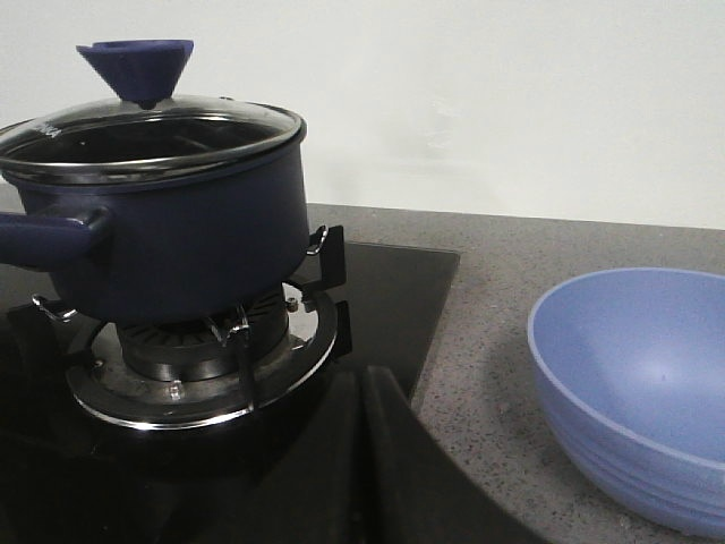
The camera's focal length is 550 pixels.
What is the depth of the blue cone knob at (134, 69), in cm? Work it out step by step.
Real size ≈ 3.3 cm
Opposite edges: (134, 41), (134, 102)
Size in pixels = 102 − 41 = 61 px
Distance from the camera = focal length × real size / size in pixels = 550 × 3.3 / 61 = 29.8 cm
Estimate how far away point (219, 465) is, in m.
0.290
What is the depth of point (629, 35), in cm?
49.4
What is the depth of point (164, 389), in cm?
33.3
